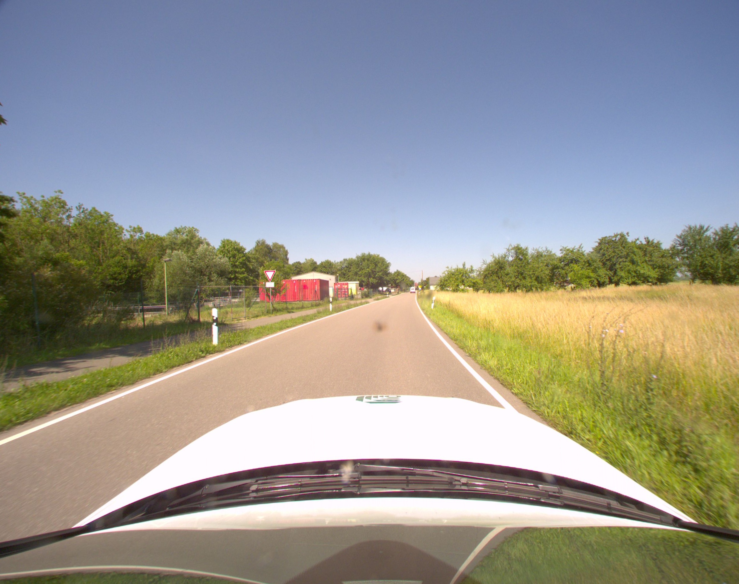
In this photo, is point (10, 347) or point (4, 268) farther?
point (4, 268)

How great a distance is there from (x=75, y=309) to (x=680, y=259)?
5780cm

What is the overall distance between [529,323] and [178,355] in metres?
8.68

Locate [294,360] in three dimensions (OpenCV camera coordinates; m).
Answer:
(-1.80, 1.54, 6.22)

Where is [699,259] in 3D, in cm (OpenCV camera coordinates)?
(4216, -399, 3590)

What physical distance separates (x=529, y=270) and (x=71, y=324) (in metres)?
42.6

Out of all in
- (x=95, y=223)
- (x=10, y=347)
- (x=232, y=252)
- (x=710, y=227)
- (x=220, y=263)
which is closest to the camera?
(x=10, y=347)

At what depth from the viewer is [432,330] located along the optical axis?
10.1 metres

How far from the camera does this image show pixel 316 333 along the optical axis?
396 inches

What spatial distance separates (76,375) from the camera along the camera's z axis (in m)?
4.79

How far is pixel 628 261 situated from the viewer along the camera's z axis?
38345 mm

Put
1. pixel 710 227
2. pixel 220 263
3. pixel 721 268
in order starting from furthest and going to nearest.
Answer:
pixel 220 263, pixel 710 227, pixel 721 268

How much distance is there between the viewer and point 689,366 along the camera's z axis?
3.80 m

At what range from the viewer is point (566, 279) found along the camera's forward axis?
43801 mm

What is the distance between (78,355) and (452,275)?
40489 millimetres

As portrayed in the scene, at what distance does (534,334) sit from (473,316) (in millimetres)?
5816

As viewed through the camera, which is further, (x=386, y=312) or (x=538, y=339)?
(x=386, y=312)

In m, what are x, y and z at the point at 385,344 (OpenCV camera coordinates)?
(0.31, 1.48, 7.69)

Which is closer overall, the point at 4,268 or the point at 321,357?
the point at 321,357

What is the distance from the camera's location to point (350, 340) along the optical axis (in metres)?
8.39

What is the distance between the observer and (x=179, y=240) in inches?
2218

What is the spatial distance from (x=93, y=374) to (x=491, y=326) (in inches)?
437

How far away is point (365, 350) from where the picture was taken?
6960 mm
